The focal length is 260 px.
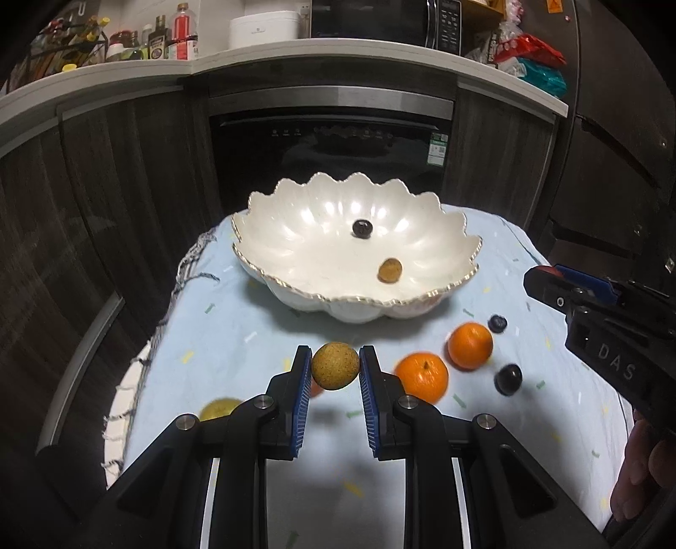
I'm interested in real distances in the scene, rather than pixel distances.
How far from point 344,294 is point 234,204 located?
534 mm

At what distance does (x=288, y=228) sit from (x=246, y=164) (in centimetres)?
36.3

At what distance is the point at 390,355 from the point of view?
0.737 feet

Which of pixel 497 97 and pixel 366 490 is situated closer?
pixel 366 490

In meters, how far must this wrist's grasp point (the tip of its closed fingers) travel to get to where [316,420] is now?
0.08

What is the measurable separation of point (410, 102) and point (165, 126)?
0.54 m

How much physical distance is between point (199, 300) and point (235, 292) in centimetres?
4.4

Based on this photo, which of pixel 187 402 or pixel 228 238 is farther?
pixel 228 238

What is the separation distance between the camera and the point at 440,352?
227 mm

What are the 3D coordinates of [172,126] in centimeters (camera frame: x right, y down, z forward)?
(-36.2, -36.0, 40.9)

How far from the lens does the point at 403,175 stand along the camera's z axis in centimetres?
57.9

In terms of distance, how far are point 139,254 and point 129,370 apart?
0.30 m

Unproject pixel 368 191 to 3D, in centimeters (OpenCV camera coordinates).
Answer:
(5.4, -15.2, 38.6)

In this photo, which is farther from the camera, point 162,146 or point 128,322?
point 162,146

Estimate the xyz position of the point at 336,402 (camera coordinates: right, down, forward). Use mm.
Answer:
(1, 91, 191)

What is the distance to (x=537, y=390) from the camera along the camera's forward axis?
182mm

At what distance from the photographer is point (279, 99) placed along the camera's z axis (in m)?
0.46

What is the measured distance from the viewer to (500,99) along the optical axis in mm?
397

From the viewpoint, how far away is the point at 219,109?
46.7cm

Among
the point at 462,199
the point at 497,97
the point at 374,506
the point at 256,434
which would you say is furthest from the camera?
the point at 462,199

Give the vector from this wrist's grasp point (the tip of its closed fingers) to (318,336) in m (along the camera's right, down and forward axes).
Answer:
(-0.015, 0.011, 0.107)

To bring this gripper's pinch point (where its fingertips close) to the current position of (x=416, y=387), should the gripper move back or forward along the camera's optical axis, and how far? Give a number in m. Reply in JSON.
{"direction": "forward", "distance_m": 0.041}

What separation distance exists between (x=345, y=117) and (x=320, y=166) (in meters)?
0.14

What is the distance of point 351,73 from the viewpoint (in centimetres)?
41.6

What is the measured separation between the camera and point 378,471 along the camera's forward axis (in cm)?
14.8

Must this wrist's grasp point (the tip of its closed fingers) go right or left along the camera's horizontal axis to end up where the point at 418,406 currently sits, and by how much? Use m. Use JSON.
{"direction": "right", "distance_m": 0.027}

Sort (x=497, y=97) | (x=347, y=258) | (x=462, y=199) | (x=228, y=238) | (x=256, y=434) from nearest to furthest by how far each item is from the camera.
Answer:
(x=256, y=434), (x=347, y=258), (x=228, y=238), (x=497, y=97), (x=462, y=199)
